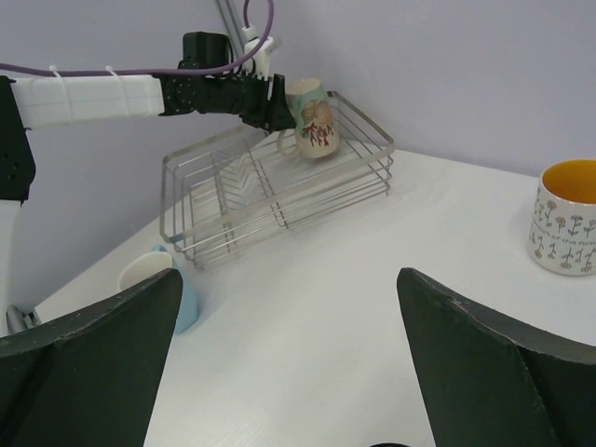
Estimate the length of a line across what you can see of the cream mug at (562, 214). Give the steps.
Actual size ≈ 13.6 cm
Opposite edges: (562, 163), (562, 274)
Size in pixels = 274 − 163 = 111 px
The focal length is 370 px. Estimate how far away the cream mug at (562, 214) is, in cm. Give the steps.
Depth = focal length × actual size ÷ size in pixels = 370 × 13.6 ÷ 111 = 45.3 cm
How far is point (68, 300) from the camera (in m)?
0.69
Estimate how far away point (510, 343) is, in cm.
7.6
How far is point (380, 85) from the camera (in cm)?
70.1
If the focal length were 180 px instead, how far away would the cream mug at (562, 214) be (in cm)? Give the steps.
Depth = focal length × actual size ÷ size in pixels = 180 × 13.6 ÷ 111 = 22.1 cm
